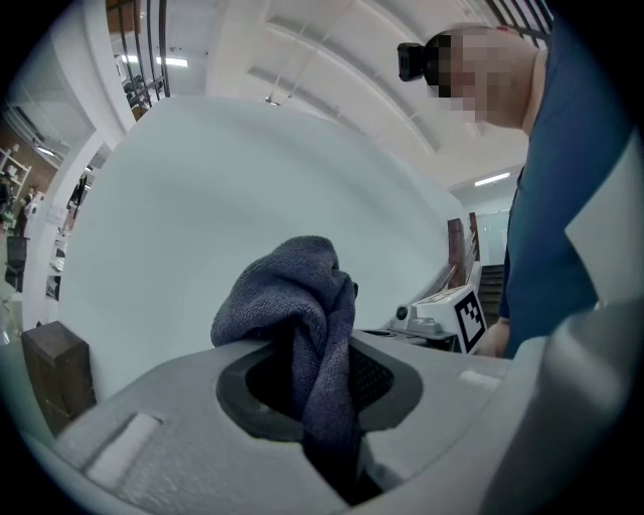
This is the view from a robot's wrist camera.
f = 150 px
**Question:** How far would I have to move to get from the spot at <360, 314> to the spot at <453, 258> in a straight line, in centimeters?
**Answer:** Around 123.4 cm.

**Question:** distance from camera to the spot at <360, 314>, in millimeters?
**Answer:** Roughly 548 mm.

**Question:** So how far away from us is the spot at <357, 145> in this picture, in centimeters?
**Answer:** 66.2 cm, roughly.

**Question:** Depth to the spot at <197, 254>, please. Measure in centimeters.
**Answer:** It's roughly 30.9 cm from the lens.

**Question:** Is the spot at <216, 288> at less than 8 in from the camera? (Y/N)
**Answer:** N

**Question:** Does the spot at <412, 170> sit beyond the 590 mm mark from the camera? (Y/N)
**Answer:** Y

